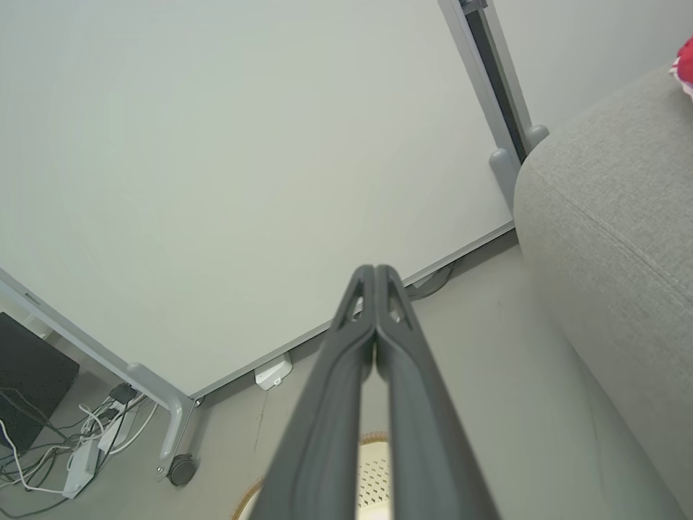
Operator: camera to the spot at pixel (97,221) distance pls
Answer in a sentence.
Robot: The range from the camera to the spot at pixel (97,221) is 27.1 in.
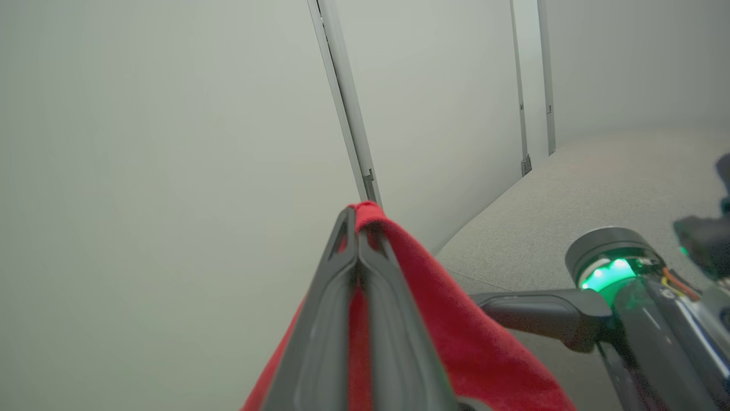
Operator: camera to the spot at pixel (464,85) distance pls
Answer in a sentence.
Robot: The range from the camera to the spot at pixel (464,85) is 40.5 in.
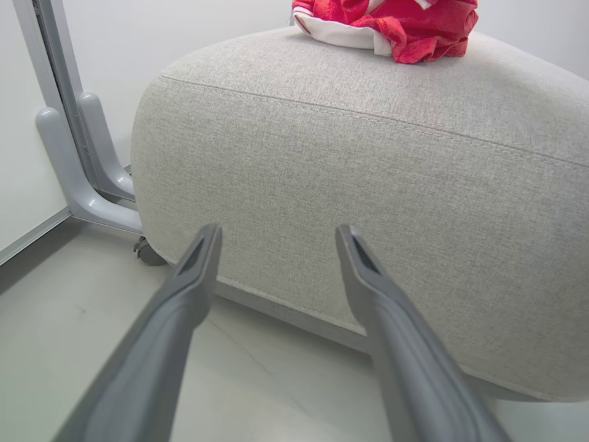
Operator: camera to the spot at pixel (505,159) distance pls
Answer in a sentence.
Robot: The range from the camera to the spot at pixel (505,159) is 8.2 in.
